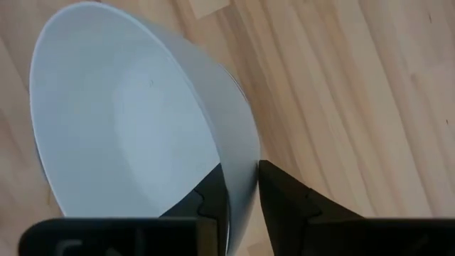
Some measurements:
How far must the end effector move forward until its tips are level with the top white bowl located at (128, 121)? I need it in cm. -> Roughly 5.5cm.
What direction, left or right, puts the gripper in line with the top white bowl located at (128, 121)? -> Left.
